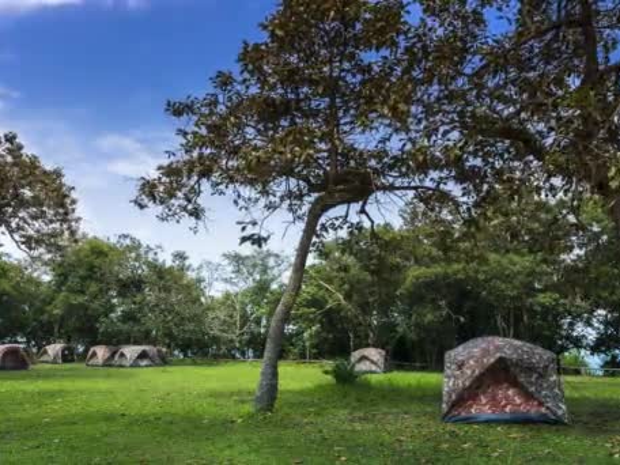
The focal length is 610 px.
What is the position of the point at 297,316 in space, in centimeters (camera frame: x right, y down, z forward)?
(-90, 582, 4271)

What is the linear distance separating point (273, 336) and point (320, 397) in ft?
10.3

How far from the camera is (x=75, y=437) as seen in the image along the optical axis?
8550 millimetres

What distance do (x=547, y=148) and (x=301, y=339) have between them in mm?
39460

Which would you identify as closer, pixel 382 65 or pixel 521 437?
pixel 521 437

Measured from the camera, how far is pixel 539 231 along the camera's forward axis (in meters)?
13.1

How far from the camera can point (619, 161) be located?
6922mm

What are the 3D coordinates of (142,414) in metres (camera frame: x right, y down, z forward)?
(-3.10, 3.35, 11.29)

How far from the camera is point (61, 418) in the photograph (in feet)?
35.0

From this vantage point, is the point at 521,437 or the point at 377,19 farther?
the point at 377,19

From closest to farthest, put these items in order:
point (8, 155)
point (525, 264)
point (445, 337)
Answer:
point (8, 155)
point (525, 264)
point (445, 337)

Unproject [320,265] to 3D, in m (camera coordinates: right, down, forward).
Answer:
(0.67, 2.17, 40.07)

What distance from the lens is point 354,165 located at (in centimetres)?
1269

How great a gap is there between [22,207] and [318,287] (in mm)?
20430

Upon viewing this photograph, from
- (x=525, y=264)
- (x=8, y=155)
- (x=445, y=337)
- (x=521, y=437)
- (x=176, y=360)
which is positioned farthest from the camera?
(x=176, y=360)

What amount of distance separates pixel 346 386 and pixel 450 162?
8200 millimetres

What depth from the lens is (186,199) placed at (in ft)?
44.1

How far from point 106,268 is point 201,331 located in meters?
8.21

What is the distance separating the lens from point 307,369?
32.4 m

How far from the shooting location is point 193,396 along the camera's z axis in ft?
49.4

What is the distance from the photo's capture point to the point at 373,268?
634 inches

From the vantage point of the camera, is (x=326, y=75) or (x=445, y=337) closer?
(x=326, y=75)

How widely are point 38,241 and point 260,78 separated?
1473cm
